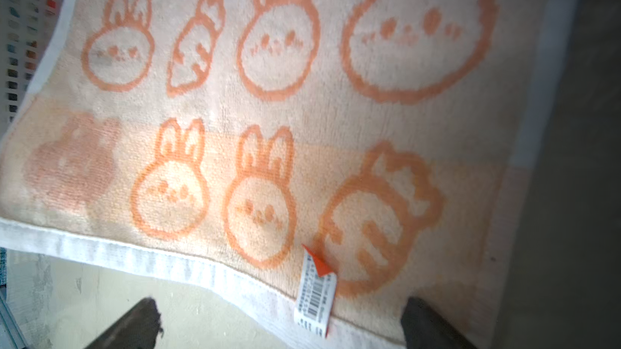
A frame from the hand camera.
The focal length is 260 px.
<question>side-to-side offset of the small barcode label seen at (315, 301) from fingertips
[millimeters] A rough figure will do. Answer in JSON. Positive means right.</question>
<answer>{"right_mm": 17}</answer>
